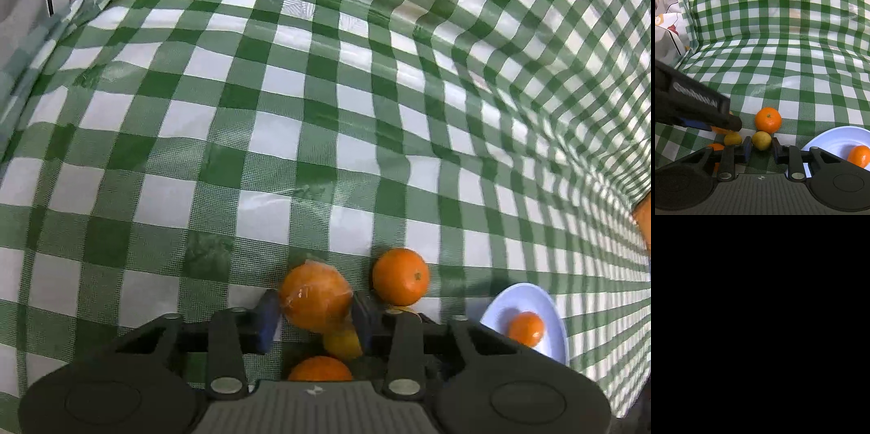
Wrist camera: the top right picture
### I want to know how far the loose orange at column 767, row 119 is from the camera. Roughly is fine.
6 inches

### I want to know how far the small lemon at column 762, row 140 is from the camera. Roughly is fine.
5 inches

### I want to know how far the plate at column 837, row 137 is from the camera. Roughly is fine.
6 inches

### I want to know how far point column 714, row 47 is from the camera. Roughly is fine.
14 inches

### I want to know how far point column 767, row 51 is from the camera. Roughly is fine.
12 inches

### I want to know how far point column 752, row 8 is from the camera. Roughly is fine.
11 inches

